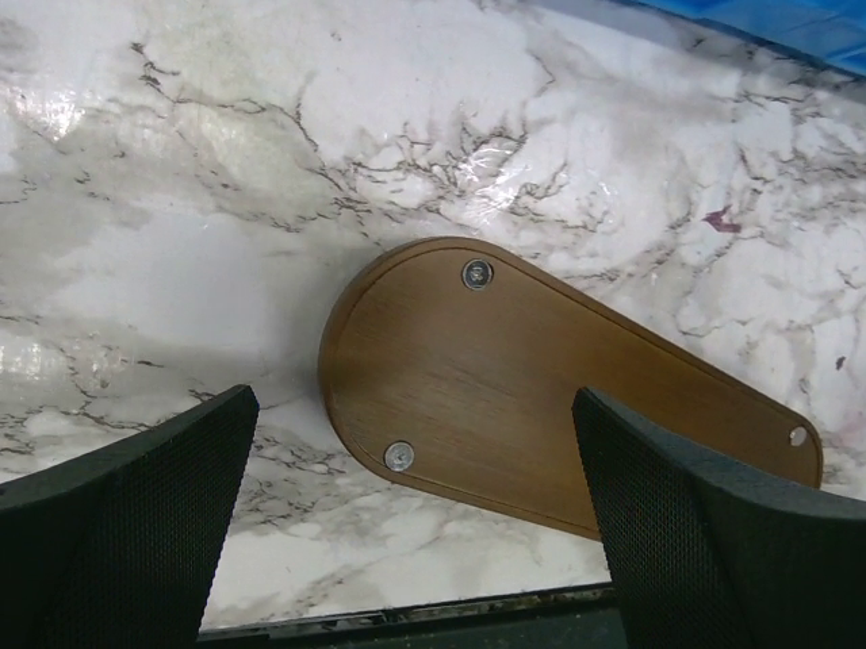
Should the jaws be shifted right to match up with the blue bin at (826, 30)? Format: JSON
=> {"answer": true}
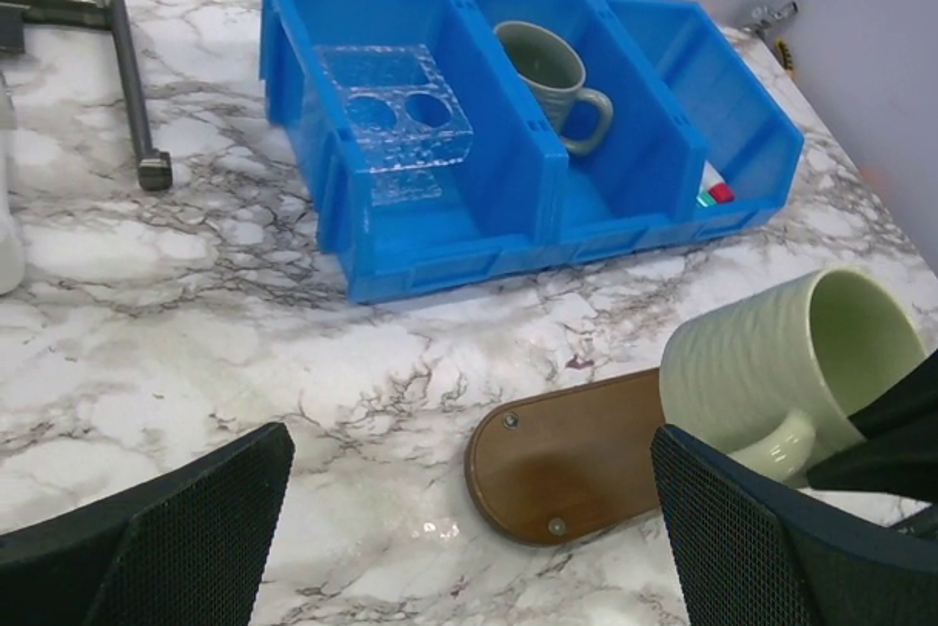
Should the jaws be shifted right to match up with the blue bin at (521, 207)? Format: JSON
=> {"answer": true}
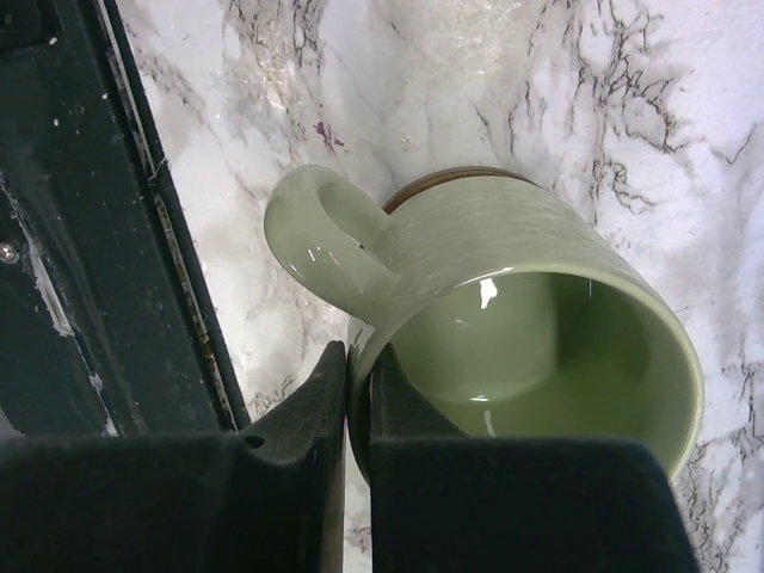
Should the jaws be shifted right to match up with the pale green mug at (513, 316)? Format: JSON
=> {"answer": true}
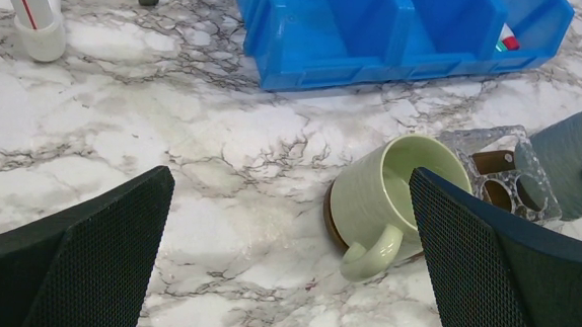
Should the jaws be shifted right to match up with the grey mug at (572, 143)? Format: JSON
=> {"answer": true}
